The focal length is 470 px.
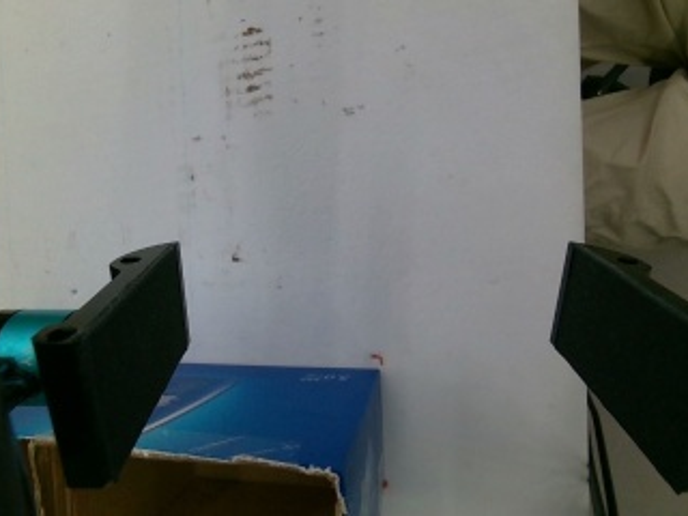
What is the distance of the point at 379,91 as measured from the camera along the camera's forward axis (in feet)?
1.146

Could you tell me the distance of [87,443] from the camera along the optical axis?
0.230 feet

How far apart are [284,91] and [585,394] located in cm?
31.3

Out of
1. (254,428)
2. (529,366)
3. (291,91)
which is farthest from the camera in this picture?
(291,91)

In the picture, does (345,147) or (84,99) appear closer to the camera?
(345,147)

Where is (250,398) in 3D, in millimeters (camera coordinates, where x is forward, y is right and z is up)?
(282, -57, -86)

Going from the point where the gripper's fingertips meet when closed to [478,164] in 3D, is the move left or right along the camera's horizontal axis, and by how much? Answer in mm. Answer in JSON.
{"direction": "right", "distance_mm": 90}

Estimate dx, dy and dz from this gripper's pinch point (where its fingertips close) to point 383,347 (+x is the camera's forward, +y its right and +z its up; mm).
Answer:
(239, 24, -60)

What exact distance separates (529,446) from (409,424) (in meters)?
0.086

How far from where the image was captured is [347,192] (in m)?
0.355

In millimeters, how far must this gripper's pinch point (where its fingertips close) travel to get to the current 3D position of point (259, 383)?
228

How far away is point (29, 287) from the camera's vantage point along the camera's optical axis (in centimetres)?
40.7

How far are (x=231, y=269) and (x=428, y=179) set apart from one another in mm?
169

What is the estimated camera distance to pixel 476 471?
0.343 meters

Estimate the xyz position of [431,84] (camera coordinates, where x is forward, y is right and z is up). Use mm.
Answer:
(343, 63, 127)

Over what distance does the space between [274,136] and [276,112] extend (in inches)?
0.73

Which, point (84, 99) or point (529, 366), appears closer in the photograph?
point (529, 366)

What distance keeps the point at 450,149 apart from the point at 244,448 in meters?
0.244

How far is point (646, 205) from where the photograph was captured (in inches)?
16.96

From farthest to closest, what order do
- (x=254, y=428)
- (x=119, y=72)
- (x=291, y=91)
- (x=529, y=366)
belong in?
(x=119, y=72)
(x=291, y=91)
(x=529, y=366)
(x=254, y=428)

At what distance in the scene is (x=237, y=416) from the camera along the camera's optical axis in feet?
0.832

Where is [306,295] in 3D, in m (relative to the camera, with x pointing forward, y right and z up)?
(0.362, -0.030, -0.029)

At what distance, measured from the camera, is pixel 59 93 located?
1.302ft

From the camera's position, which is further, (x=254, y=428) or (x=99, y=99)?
(x=99, y=99)

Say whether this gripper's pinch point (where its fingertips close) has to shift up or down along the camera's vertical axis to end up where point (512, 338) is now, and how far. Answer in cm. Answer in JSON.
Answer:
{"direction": "down", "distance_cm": 5.0}

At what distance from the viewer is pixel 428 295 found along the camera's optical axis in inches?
13.61

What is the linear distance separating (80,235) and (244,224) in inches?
5.95
